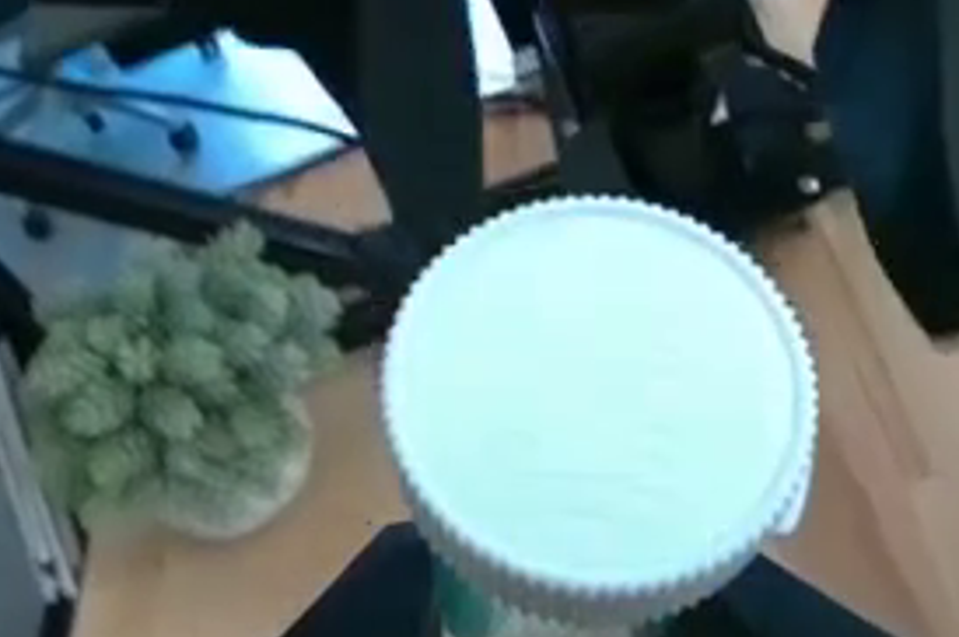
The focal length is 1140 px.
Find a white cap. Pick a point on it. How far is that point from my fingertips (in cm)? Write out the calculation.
Where the fingertips would meet: at (559, 565), depth ≈ 10.9 cm
White cap: at (603, 407), depth ≈ 7.0 cm
Ahead = object depth − fingertip depth = 7.0 − 10.9 = -3.9 cm
Right of the fingertips ≈ -0.1 cm
Down from the fingertips ≈ -1.6 cm
Total distance = √(ahead² + right² + down²) = √((-3.9)² + (-0.1)² + (-1.6)²) = 4.2 cm
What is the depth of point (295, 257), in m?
0.56
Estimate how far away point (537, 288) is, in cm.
7.3
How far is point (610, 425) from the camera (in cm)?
6.9
